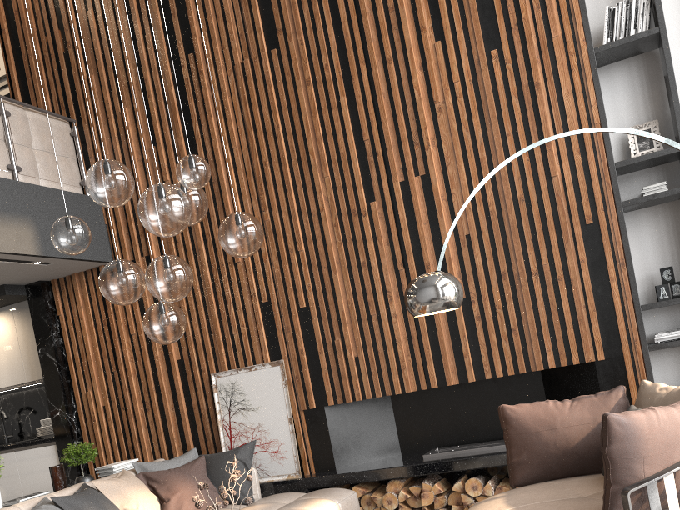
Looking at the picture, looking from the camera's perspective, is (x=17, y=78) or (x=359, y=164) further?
(x=17, y=78)

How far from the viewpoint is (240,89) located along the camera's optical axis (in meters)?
6.37

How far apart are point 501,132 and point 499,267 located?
3.18 ft

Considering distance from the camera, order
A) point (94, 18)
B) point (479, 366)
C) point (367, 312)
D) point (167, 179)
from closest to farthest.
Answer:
1. point (479, 366)
2. point (367, 312)
3. point (167, 179)
4. point (94, 18)

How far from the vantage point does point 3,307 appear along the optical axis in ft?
24.2

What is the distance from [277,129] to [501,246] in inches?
81.9

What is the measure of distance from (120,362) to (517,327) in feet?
11.9

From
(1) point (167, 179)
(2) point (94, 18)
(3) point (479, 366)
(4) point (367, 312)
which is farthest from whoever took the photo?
(2) point (94, 18)

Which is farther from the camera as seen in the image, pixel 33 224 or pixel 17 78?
pixel 17 78

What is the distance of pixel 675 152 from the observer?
5.23m

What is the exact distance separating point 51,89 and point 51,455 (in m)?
3.47

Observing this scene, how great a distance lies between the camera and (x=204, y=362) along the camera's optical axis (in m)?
6.36

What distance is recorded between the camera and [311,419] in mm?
5974

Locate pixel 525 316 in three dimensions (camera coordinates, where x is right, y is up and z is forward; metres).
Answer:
(1.35, -0.45, 5.36)

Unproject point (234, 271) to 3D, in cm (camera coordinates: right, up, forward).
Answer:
(-90, -14, 630)

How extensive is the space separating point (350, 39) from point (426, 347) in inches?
96.8

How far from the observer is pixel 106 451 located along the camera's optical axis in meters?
6.70

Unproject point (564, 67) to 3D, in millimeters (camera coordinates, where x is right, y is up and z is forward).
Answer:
(1558, 1278, 5402)

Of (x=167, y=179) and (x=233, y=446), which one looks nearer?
(x=233, y=446)

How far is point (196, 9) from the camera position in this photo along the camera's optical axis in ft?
21.7

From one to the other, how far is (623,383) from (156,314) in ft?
10.7

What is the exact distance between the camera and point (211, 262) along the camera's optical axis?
21.0 feet

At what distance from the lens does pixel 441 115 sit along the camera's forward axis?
5710 millimetres
